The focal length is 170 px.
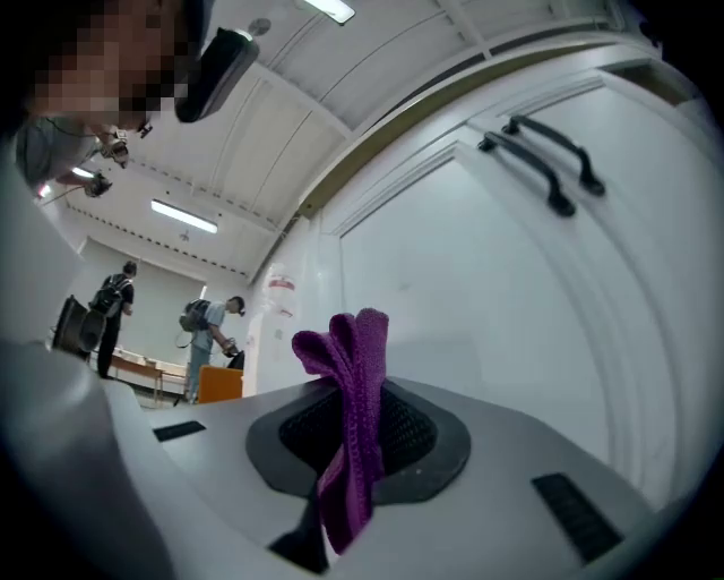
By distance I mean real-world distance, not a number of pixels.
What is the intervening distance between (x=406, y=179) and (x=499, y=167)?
0.11m

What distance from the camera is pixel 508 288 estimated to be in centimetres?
9.3

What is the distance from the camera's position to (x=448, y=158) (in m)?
0.16

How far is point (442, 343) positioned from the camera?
114 mm

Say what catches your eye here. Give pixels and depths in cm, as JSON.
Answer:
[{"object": "purple cloth", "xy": [352, 419], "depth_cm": 7.8}, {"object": "white door", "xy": [487, 283], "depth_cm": 10.4}]

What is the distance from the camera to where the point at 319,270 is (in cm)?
25.9

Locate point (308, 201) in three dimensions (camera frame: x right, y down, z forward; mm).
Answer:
(-120, -195, 337)

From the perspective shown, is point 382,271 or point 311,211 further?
point 311,211

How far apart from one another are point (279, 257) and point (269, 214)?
75.3 centimetres

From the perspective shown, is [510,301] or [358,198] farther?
[358,198]

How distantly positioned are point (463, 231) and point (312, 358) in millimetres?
146

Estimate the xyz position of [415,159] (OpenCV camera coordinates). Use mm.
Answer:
(69, -175, 189)

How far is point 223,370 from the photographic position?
116.7 cm

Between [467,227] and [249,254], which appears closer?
[467,227]

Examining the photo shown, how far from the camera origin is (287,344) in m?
0.98

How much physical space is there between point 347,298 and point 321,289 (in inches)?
2.27

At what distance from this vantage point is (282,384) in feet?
2.79

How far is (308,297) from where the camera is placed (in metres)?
0.26
